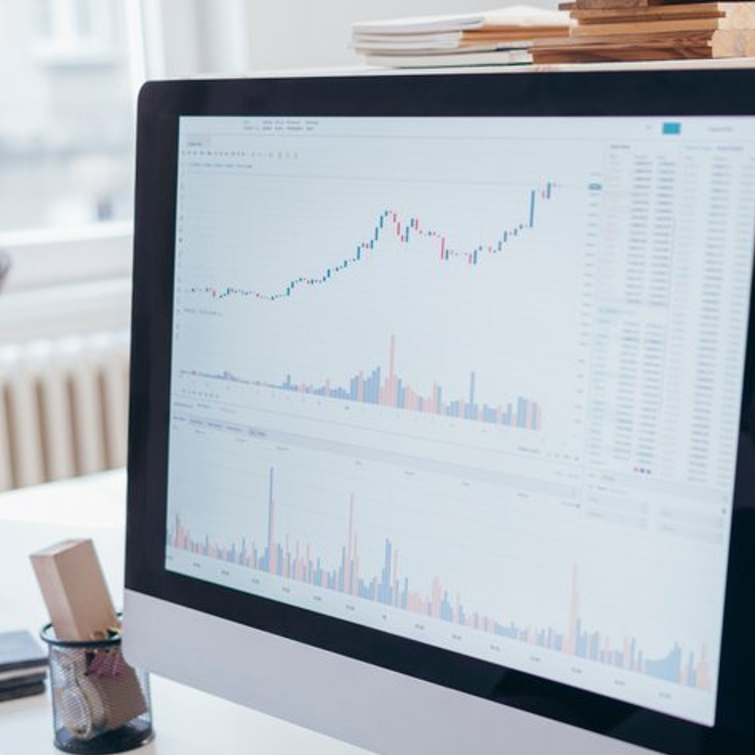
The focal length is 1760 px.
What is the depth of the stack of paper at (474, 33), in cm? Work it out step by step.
Edge pixels: (351, 41), (570, 32)
Real size ≈ 15.9 cm
Size in pixels = √((570 - 351)² + (41 - 32)²) = 219 px
Distance from the camera = focal length · real size / size in pixels = 1760 · 15.9 / 219 = 127.8 cm
